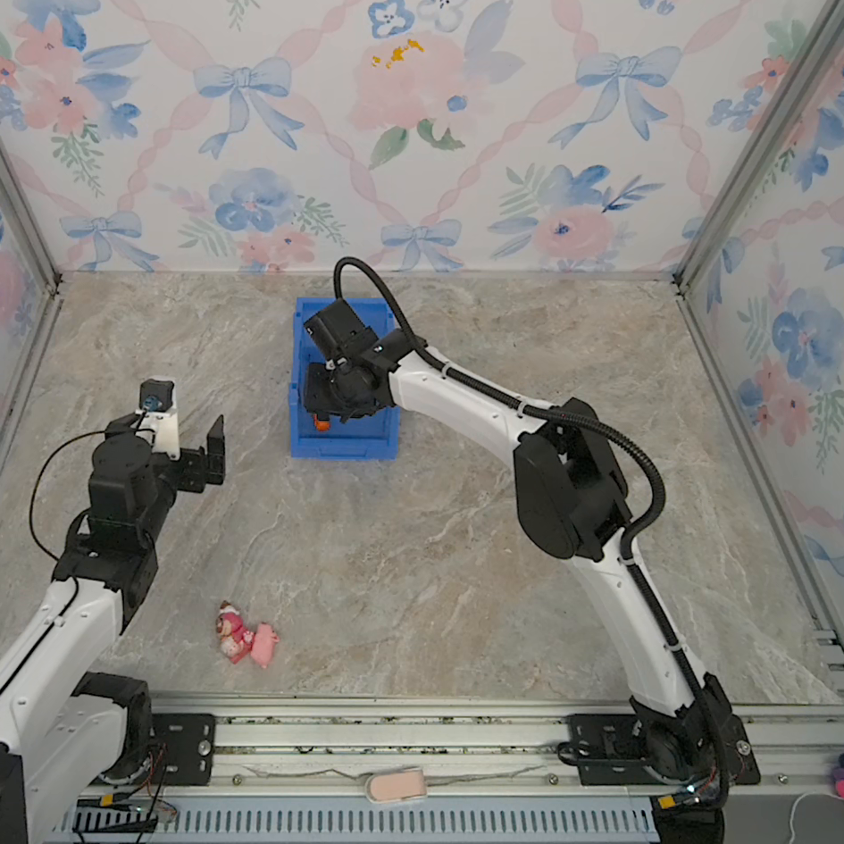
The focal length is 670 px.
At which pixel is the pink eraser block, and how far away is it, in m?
(386, 786), 0.708 m
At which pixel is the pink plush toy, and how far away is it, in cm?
(240, 643), 79.9 cm
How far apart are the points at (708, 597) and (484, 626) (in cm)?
29.7
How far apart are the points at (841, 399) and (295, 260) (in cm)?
85.9
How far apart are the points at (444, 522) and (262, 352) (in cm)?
40.8
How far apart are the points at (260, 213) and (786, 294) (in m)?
0.836
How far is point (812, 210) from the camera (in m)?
0.958
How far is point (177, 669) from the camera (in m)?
0.813
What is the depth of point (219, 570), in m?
0.891
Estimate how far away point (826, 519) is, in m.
0.916
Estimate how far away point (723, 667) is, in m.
0.816
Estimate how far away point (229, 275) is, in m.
1.228
